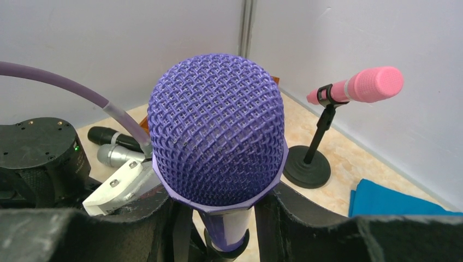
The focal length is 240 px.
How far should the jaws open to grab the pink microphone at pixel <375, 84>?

Around 0.043 m.

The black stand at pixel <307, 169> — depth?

Around 0.499 m.

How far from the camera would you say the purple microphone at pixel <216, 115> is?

Around 0.074 m.

